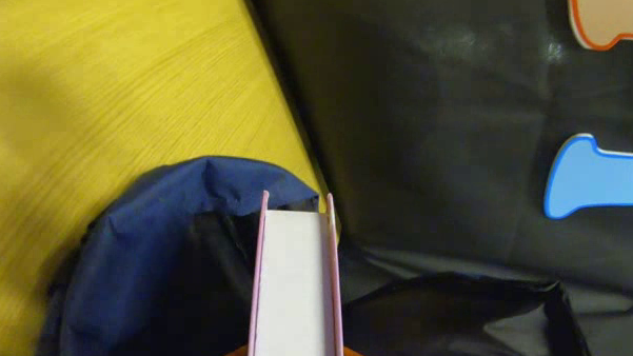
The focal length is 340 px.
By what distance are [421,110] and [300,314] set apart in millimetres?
308

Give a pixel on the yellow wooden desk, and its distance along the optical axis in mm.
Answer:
(50, 92), 147 mm

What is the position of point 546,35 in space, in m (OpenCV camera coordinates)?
(0.215, -0.159, 0.236)

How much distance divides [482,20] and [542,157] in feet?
0.633

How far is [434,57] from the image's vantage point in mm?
302

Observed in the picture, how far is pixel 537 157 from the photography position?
1.101ft

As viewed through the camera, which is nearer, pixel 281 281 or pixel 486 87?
pixel 281 281

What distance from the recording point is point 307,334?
0.352 feet

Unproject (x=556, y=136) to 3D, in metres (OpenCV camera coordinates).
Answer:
(0.269, -0.061, 0.308)

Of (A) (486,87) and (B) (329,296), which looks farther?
(A) (486,87)

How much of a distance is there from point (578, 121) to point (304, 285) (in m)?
0.354

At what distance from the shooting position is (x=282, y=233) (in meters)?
0.144

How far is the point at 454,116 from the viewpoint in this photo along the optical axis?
34.5cm

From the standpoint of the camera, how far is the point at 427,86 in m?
0.331

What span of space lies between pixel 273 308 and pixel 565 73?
0.346 meters

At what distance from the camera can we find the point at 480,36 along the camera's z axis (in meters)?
0.266

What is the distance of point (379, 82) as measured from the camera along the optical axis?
354 millimetres
